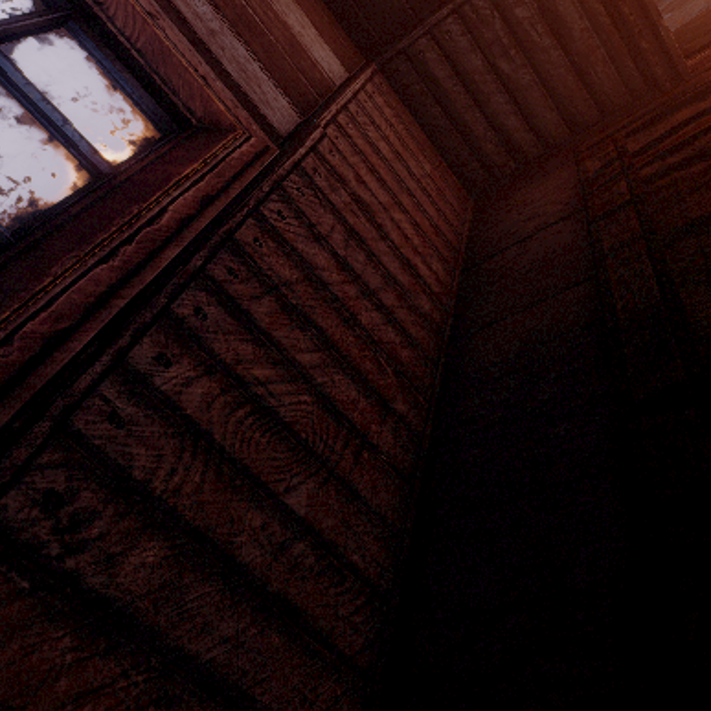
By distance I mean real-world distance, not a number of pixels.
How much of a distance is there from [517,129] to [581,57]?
414mm

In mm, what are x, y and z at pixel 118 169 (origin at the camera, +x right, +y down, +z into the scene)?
(-502, -404, 1270)

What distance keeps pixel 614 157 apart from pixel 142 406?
77.4 inches

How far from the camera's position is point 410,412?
1.71 m

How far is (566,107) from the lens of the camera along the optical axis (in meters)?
2.48

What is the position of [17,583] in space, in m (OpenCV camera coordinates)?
(-0.43, 0.28, 0.85)

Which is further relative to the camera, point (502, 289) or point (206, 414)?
point (502, 289)

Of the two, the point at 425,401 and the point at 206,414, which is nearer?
the point at 206,414

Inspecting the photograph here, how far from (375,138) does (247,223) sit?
1.02 meters

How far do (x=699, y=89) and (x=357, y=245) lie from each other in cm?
154

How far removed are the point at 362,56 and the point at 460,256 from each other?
1.07m

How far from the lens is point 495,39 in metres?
2.37

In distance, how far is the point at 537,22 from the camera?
2287 millimetres

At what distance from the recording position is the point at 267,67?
1.90 meters

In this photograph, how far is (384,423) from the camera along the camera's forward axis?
5.22 feet

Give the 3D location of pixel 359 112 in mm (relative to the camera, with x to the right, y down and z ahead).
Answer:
(18, -966, 2230)

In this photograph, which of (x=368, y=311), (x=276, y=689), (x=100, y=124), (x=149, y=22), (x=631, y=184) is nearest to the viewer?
(x=276, y=689)

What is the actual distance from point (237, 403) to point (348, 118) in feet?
4.44

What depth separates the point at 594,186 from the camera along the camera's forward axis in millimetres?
2105

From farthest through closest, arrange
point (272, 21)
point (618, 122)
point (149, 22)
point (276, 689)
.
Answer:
1. point (618, 122)
2. point (272, 21)
3. point (149, 22)
4. point (276, 689)

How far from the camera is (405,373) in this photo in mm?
1761

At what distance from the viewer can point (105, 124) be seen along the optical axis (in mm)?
27632

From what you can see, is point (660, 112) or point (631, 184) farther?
point (660, 112)
